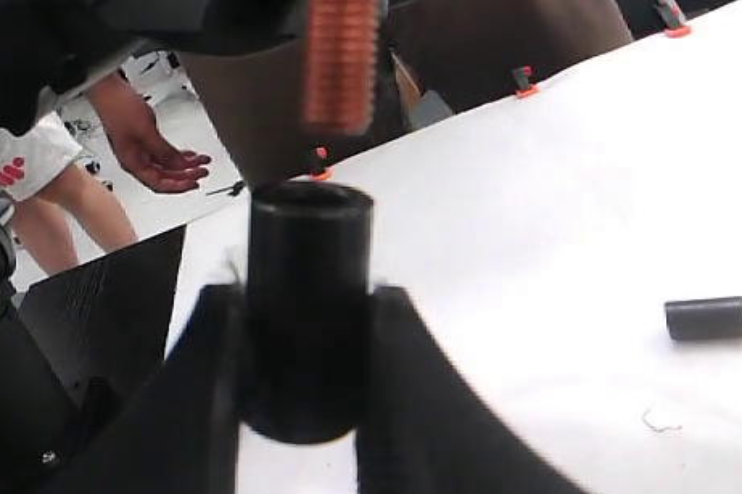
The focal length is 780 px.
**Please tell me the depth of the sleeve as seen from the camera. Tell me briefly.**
The estimated depth of the sleeve from the camera is 10.7 cm.

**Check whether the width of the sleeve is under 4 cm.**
yes

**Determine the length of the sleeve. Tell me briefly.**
The overall length of the sleeve works out to 3.6 cm.

